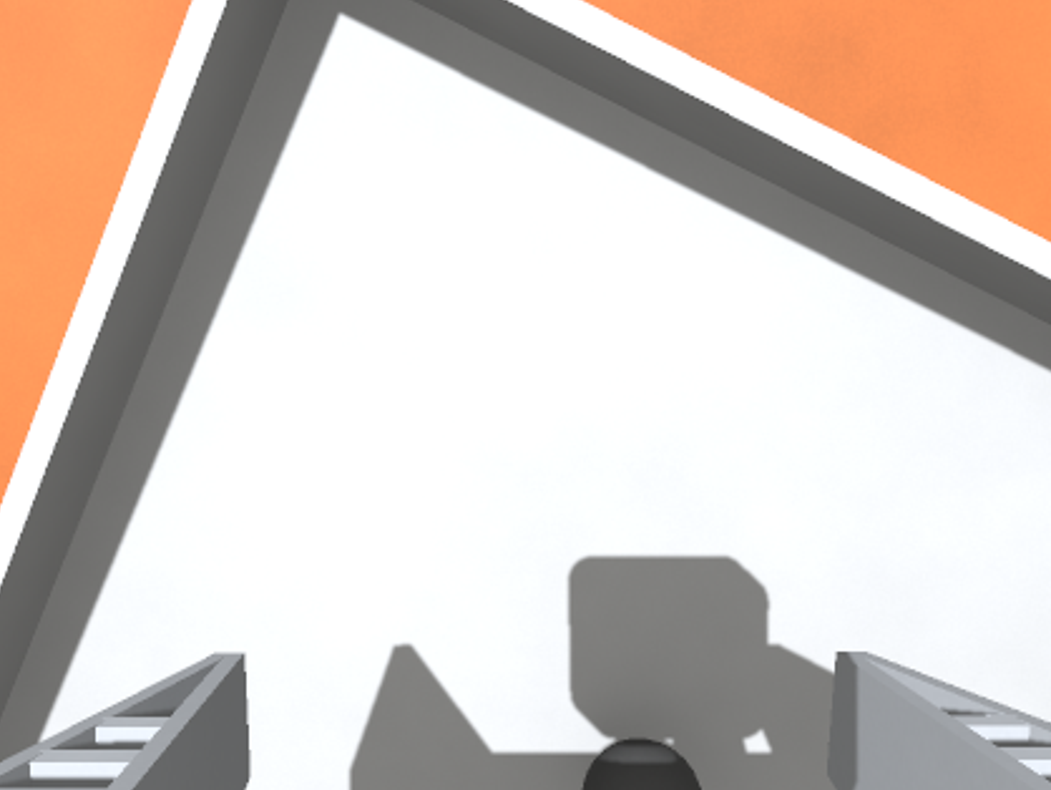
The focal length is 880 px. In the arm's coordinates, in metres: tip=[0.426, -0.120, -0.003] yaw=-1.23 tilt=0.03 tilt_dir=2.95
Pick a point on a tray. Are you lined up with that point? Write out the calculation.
Tray: at (579, 506)
Where the gripper would land: (513, 530)
Error right in the image ~ 0.015 m
Error up in the image ~ 0.005 m
Image right, in the arm's axes = (cos(yaw), sin(yaw)) = (cos(-1.23), sin(-1.23)) = (0.334, -0.942)
Image up, in the arm's axes = (-sin(yaw), cos(yaw)) = (0.942, 0.334)
Move = error right * image right + error up * image up = 0.015 * (0.334, -0.942) + 0.005 * (0.942, 0.334) = (0.010, -0.012) m
Goal = tip + move = (0.426, -0.120) + (0.010, -0.012) = (0.436, -0.132) m
Length of the move = sqrt(0.010**2 + (-0.012)**2) = 0.016 m
Lined up (within 0.02 m)? 0.016 < 0.02, so yes
